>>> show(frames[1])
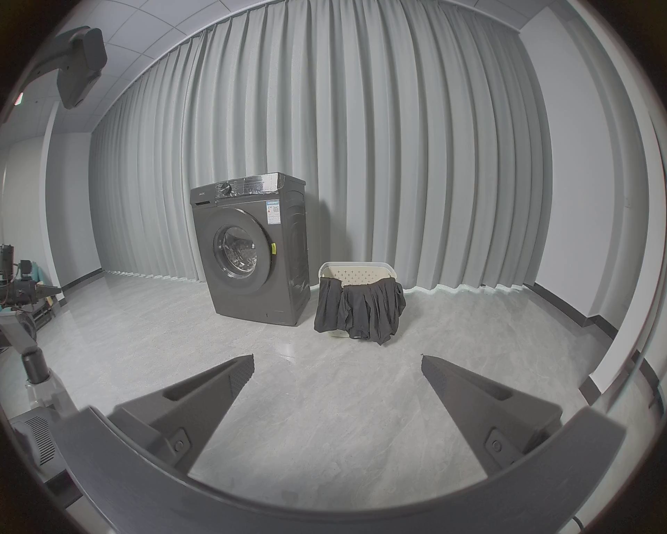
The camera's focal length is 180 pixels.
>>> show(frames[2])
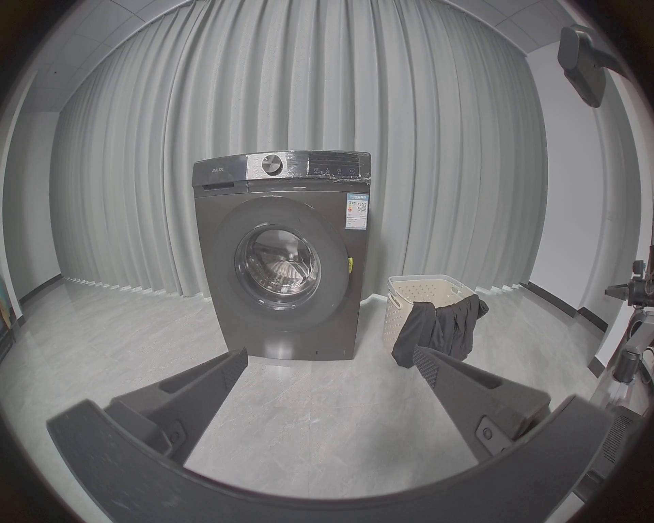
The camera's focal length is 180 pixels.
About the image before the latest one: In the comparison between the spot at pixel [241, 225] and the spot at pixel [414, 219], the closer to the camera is the spot at pixel [241, 225].
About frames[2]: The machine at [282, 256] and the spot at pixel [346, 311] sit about 31.6 centimeters from each other.
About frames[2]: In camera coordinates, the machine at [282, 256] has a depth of 64.7 centimeters.
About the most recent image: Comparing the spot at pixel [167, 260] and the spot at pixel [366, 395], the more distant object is the spot at pixel [167, 260].
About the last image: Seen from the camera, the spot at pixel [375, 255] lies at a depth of 115.9 centimeters.
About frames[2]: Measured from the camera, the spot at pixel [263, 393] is 58.0 centimeters away.
